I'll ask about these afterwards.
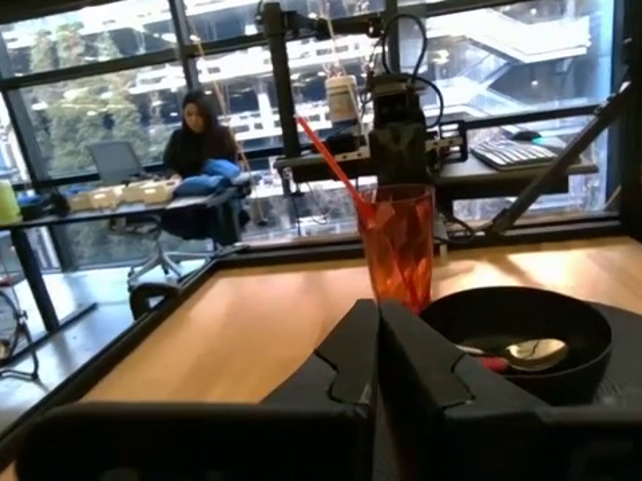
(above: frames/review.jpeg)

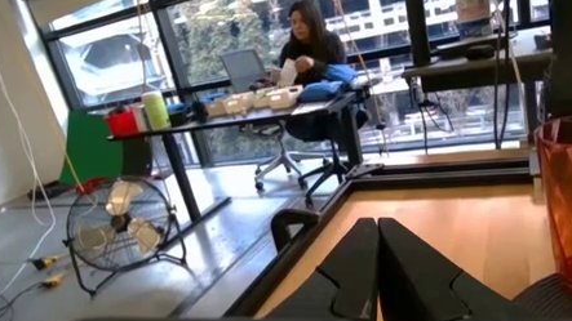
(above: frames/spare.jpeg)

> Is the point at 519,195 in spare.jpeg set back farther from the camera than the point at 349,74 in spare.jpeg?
no
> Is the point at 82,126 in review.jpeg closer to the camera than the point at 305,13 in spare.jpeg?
no
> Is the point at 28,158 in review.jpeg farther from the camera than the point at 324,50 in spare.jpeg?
yes
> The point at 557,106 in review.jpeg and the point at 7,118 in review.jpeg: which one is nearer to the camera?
point at 557,106 in review.jpeg
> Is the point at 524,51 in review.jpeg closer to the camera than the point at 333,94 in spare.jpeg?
no
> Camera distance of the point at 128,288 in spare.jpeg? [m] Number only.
2.53
